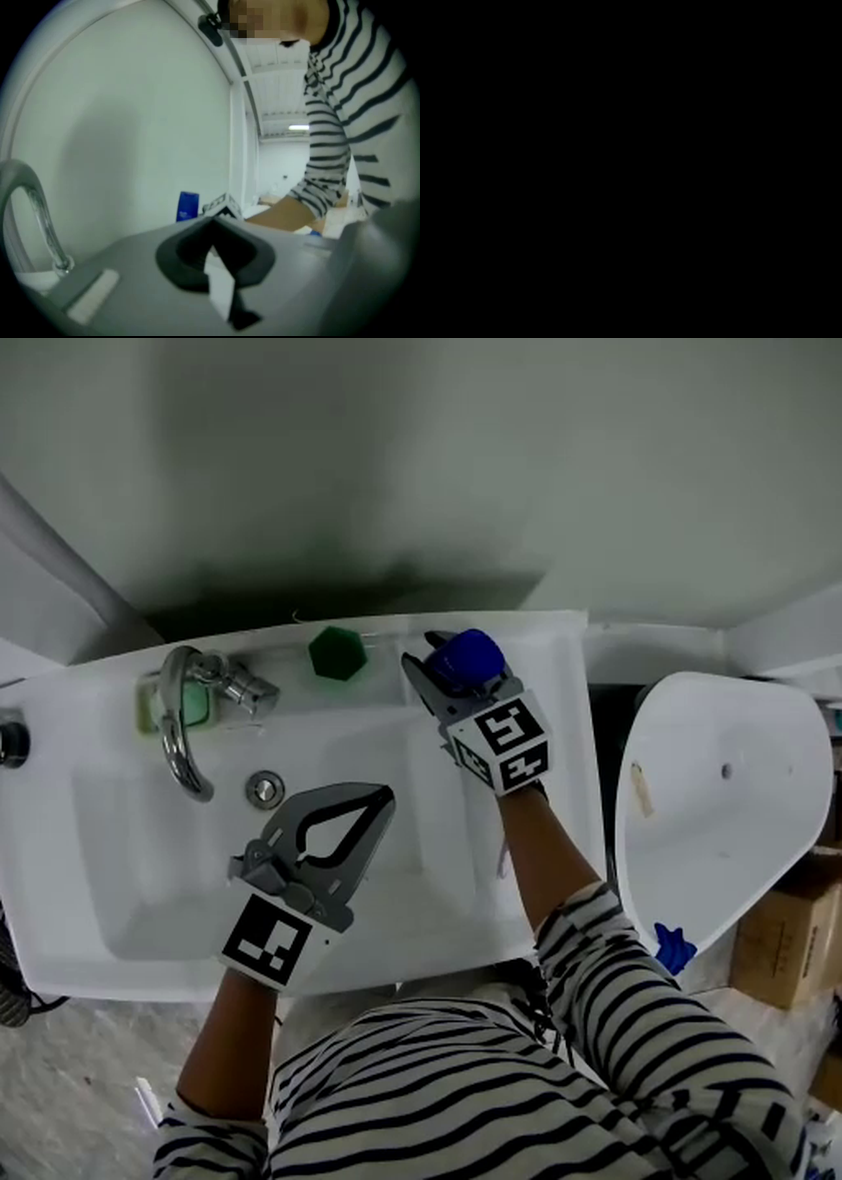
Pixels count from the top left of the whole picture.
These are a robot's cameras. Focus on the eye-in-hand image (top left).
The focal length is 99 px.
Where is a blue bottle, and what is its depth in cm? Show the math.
Location: (187, 205)
Endpoints: (178, 206), (198, 209)
Apparent span = √((198 - 178)² + (209 - 206)²) = 20 px
True span ≈ 5.2 cm
Depth = focal length × true span / apparent span = 99 × 5.2 / 20 = 25.7 cm
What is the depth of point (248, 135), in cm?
199.8
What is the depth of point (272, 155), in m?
3.490
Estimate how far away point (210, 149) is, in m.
0.785
